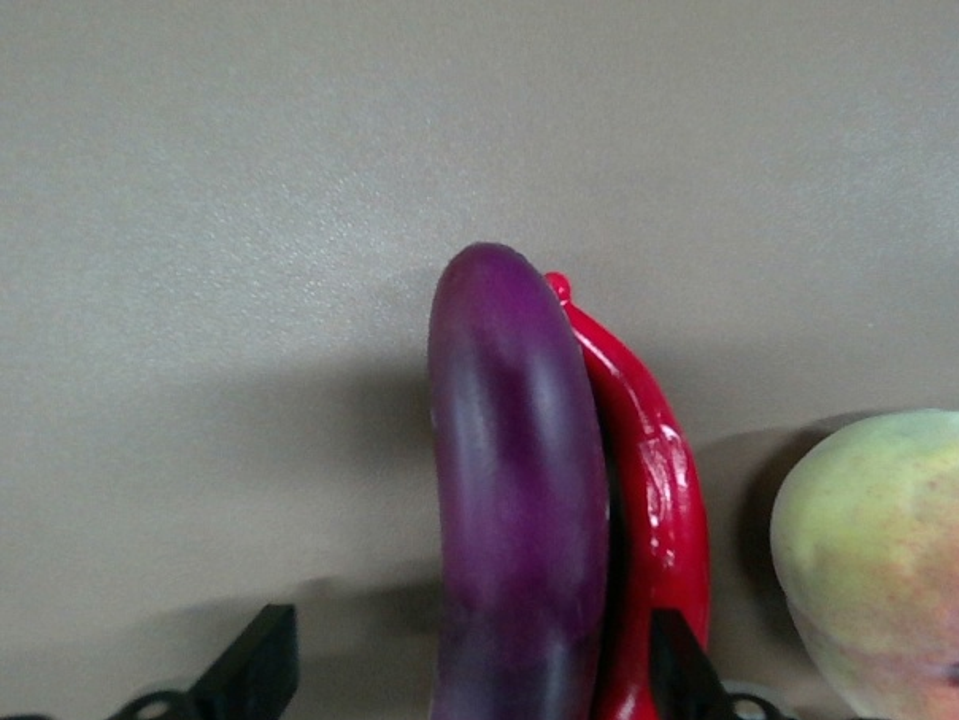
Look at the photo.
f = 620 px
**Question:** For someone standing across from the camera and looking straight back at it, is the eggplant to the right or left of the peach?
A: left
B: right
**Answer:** B

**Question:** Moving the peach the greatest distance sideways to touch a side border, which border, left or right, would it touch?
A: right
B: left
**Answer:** B

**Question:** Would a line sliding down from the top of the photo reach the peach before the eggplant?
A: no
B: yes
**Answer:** A

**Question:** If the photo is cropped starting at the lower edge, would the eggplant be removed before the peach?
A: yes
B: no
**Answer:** B

